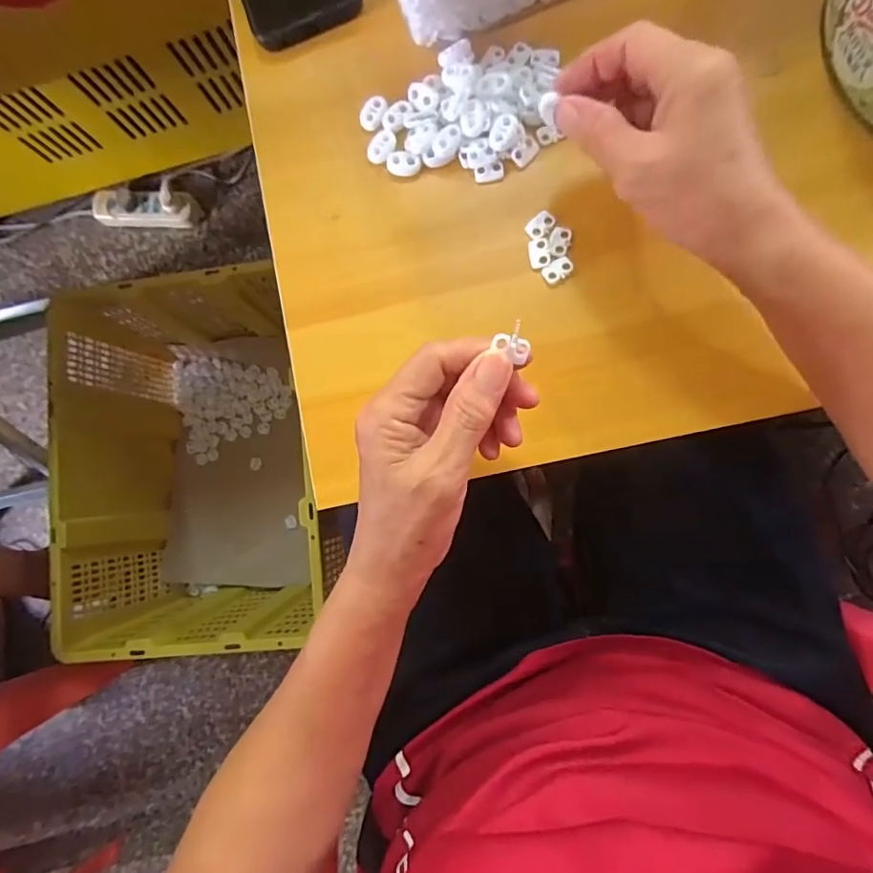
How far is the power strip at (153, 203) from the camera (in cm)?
97.3
